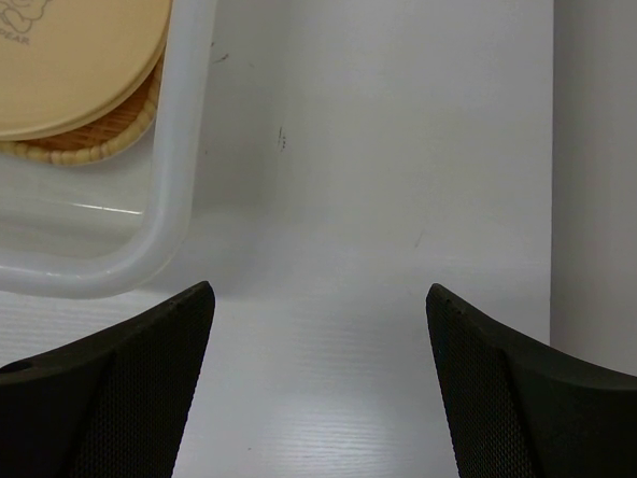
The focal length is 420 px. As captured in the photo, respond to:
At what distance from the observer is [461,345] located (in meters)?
0.106

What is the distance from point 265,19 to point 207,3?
0.476 feet

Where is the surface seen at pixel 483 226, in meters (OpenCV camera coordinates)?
(0.135, -0.010, 0.341)

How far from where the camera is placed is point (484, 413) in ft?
0.295

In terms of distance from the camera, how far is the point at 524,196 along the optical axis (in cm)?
34.7

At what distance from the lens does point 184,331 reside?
0.123 meters

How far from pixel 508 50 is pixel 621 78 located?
0.090 meters

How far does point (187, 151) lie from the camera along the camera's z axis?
19.2cm

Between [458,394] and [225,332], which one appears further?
[225,332]

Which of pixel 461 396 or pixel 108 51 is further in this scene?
pixel 108 51

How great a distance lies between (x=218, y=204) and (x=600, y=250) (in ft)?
1.000

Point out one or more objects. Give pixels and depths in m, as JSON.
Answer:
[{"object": "woven tan plate", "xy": [105, 134], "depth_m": 0.283}]

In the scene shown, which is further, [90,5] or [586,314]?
[586,314]

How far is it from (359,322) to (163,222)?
183 mm

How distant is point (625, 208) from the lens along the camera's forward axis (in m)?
0.313

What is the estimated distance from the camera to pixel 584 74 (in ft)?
1.154

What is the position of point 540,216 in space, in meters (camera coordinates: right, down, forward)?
(0.187, -0.019, 0.347)

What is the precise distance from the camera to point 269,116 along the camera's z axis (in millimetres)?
324
